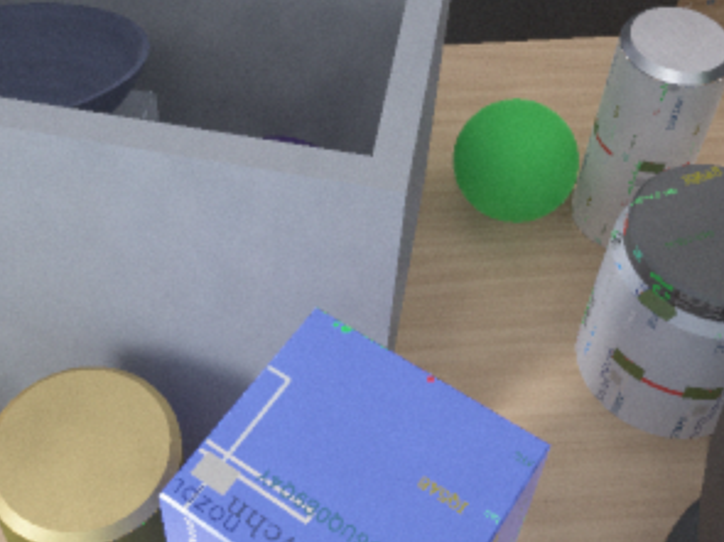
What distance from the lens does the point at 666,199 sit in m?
0.517

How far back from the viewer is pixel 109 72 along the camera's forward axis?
557mm

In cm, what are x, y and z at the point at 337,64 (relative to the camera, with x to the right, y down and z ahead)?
(-1.2, -10.5, 58.7)

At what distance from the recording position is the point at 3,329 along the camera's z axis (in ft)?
1.587

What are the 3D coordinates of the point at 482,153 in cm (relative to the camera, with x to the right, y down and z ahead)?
(6.2, -6.1, 60.3)

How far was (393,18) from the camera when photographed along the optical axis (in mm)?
556

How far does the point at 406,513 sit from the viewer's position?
31.2 cm

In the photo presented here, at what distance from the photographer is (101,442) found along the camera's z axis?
0.433 meters

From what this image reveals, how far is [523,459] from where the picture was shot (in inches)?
12.72

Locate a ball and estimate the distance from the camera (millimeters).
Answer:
(516, 160), 596 millimeters

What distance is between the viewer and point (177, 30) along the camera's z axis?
0.586 metres
